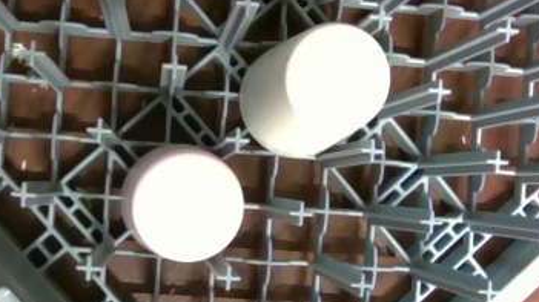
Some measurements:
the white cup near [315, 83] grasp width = 2.4 inches.
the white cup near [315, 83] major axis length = 3.6 inches.
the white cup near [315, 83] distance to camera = 10.1 inches.
